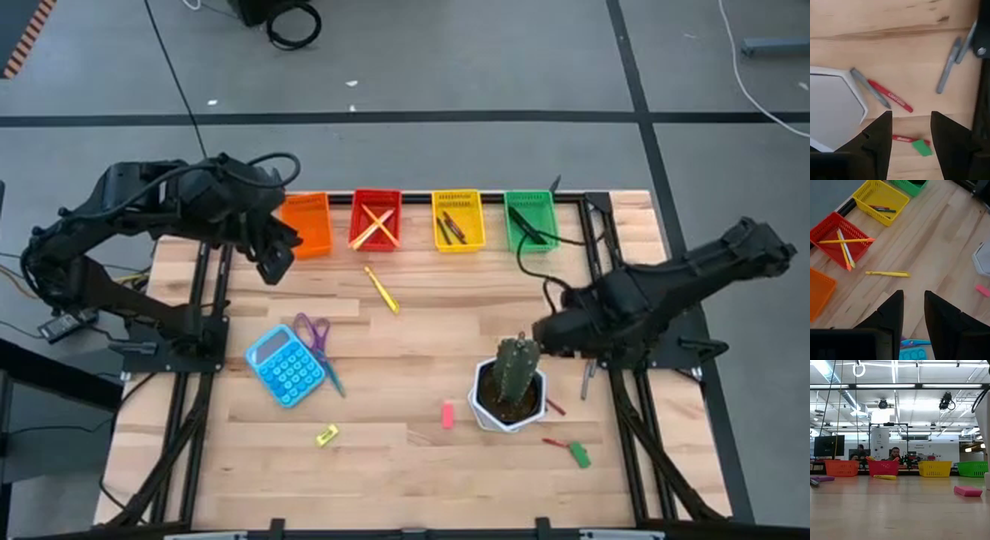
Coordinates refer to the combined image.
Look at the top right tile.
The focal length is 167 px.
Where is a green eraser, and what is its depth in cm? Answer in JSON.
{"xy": [920, 147], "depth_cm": 29.9}
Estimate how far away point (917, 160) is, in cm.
32.3
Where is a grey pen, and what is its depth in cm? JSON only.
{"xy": [869, 88], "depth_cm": 25.3}
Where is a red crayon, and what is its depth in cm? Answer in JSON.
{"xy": [891, 95], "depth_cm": 25.9}
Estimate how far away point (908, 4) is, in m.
0.21
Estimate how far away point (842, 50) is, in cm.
23.2
